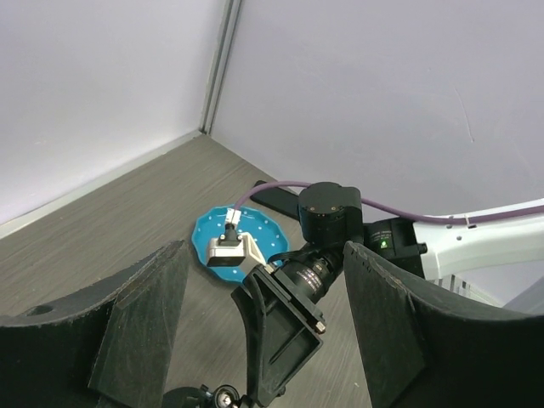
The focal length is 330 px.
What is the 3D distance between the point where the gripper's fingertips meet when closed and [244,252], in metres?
0.22

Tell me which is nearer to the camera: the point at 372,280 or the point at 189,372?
the point at 372,280

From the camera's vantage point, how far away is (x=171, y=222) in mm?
669

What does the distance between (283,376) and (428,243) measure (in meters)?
0.20

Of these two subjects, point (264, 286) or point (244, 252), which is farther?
point (244, 252)

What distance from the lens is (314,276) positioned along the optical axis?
36.4cm

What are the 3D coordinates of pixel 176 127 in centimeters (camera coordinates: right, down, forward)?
(-24.9, -20.1, 86.0)

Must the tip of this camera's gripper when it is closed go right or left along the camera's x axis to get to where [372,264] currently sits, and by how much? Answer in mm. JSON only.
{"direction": "right", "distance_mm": 36}

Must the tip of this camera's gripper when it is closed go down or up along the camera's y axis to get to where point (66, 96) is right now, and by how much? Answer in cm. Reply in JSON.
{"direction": "up", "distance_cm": 19.8}

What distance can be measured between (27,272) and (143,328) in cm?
54.0

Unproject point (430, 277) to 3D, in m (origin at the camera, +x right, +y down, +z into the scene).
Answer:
(0.172, 0.078, 0.361)

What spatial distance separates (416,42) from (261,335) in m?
0.61

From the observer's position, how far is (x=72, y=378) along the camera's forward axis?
62 millimetres

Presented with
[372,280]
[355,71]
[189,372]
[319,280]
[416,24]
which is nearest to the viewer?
[372,280]

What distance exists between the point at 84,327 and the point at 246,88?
0.85m

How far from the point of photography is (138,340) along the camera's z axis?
9.2cm

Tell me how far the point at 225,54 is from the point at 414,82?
17.53 inches

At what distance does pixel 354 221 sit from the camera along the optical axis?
35.4cm

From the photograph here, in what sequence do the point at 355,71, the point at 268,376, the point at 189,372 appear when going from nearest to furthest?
1. the point at 268,376
2. the point at 189,372
3. the point at 355,71

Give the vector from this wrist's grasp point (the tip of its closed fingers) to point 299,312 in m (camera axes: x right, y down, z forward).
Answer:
(0.030, 0.088, 0.184)

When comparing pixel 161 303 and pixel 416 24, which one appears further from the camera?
pixel 416 24

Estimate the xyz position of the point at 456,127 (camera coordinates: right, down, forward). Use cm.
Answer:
(37.1, -15.9, 66.7)

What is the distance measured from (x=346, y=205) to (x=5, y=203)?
567mm

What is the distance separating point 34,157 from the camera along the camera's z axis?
0.55 metres

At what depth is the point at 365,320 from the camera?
0.12 m

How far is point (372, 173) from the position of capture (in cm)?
79.7

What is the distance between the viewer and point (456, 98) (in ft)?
2.11
